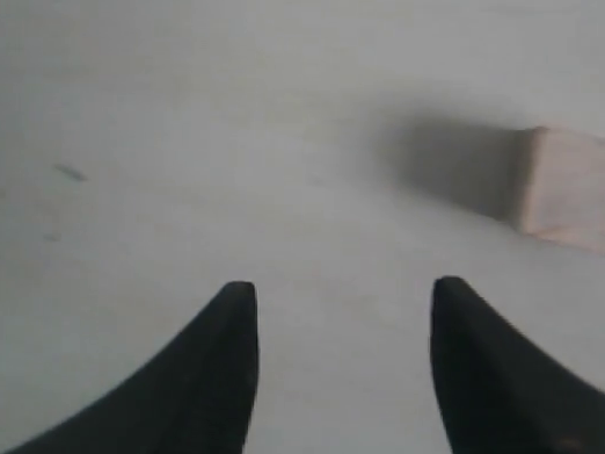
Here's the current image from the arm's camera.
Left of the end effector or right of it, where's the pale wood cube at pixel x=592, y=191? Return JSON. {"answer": "right"}
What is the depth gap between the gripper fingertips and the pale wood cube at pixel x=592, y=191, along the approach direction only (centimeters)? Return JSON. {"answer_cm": 7.4}
